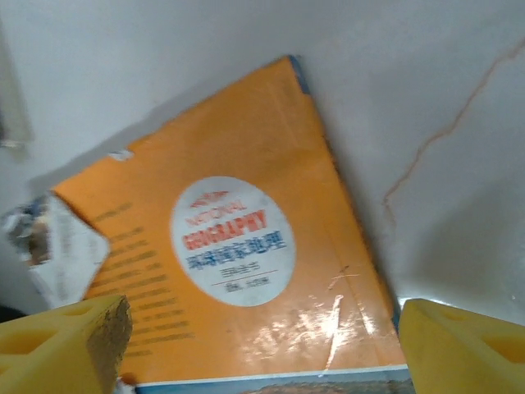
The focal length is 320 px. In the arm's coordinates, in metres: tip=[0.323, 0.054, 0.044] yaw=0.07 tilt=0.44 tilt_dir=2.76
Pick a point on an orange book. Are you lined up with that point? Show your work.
Orange book: pixel (239, 262)
Spot straight below the gripper: (290, 276)
Error right in the picture: about -0.020 m
Error up in the picture: about 0.001 m
Picture right, in the arm's axes = (cos(yaw), sin(yaw)) = (cos(0.07), sin(0.07)) = (0.998, 0.070)
Picture up, in the arm's axes = (-sin(yaw), cos(yaw)) = (-0.070, 0.998)
Move = error right * picture right + error up * picture up = -0.020 * (0.998, 0.070) + 0.001 * (-0.070, 0.998) = (-0.020, 0.000) m
New position = tip + move = (0.323, 0.054) + (-0.020, 0.000) = (0.303, 0.054) m
Length of the move = sqrt((-0.020)^2 + 0.000^2) = 0.02000 m
Lined up (within 0.02 m)? 0.02000 >= 0.02, so no
